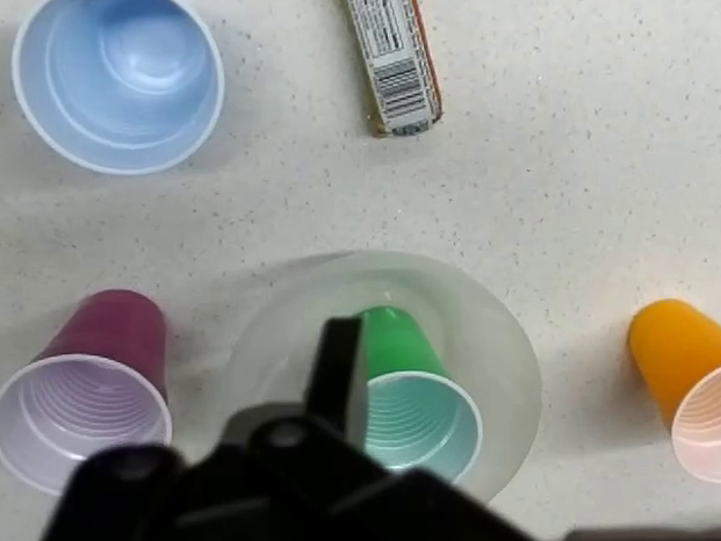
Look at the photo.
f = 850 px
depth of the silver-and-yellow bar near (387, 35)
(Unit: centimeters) 48.8 centimeters or so.
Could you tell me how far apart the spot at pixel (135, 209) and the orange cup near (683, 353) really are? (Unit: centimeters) 36.1 centimeters or so.
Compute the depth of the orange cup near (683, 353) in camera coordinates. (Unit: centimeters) Roughly 53.7 centimeters.
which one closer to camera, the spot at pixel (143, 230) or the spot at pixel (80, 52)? The spot at pixel (80, 52) is the nearer one.
